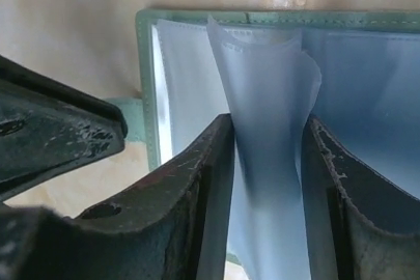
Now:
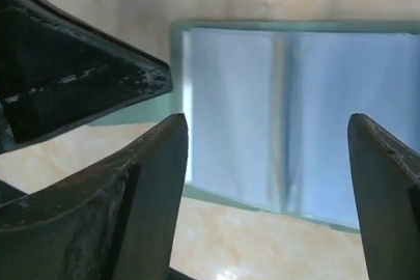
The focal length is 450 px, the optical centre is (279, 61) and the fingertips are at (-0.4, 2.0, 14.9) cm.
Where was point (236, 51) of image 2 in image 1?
[221, 56]
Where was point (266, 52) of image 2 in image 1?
[262, 59]
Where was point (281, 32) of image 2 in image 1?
[283, 30]
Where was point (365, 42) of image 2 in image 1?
[414, 47]
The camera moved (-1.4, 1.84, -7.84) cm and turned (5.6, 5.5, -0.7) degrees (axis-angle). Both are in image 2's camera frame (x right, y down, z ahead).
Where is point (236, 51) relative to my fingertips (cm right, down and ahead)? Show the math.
Match in image 1: (221, 56)
Lens distortion: small
Without the rotation = (221, 56) rotated by (-5.6, -5.5, 0.7) degrees = (176, 99)
Shift in x = 176 − 236 = -60 px
Pixels from centre = 176 − 279 = -103 px
Depth = (focal length × move right − pixels from centre × move ahead) ÷ shift = (450 × (-1.4) − (-103) × (-7.84)) ÷ (-60) = (-630 − 807.52) ÷ (-60) = -1437.52 ÷ (-60) = 24.0 cm
Right of the camera = (x − centre x) × depth ÷ focal length = (236 − 279) × 24.0 ÷ 450 = -2.3 cm
Down from the camera = (y − centre y) × depth ÷ focal length = (51 − 61) × 24.0 ÷ 450 = -0.5 cm
From the fingertips = (right, down, depth) − fingertips = (-2.3, -0.5, 24.0) − (-0.4, 2.0, 14.9) = (-1.9, -2.5, 9.1) cm
Between the fingers? no
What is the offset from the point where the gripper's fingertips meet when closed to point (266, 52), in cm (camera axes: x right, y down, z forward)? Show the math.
Match in image 1: (262, 59)
Lens distortion: small
Without the rotation = (262, 59) rotated by (-5.6, -5.5, 0.7) degrees = (218, 103)
Shift in y = 103 − 52 = 51 px
Pixels from centre = 103 − 61 = 42 px
Depth = (focal length × move down − pixels from centre × move ahead) ÷ shift = (450 × 1.84 − 42 × (-7.84)) ÷ 51 = (828 − (-329.28)) ÷ 51 = 1157.28 ÷ 51 = 22.7 cm
Right of the camera = (x − centre x) × depth ÷ focal length = (266 − 279) × 22.7 ÷ 450 = -0.7 cm
Down from the camera = (y − centre y) × depth ÷ focal length = (52 − 61) × 22.7 ÷ 450 = -0.5 cm
From the fingertips = (right, down, depth) − fingertips = (-0.7, -0.5, 22.7) − (-0.4, 2.0, 14.9) = (-0.3, -2.5, 7.8) cm
Between the fingers? no
